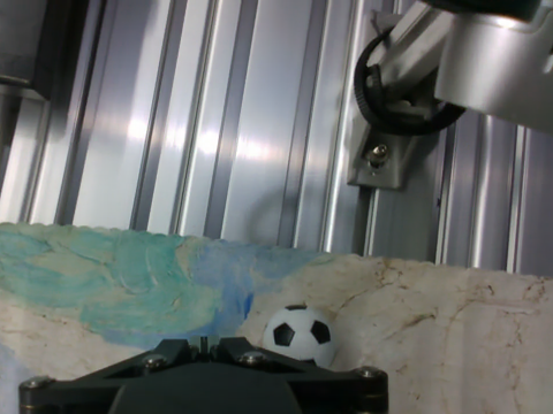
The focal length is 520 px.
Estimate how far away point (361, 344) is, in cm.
26.9
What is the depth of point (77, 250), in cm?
27.1
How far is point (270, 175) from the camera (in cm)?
28.2
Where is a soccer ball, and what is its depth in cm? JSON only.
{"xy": [297, 334], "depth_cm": 23.9}
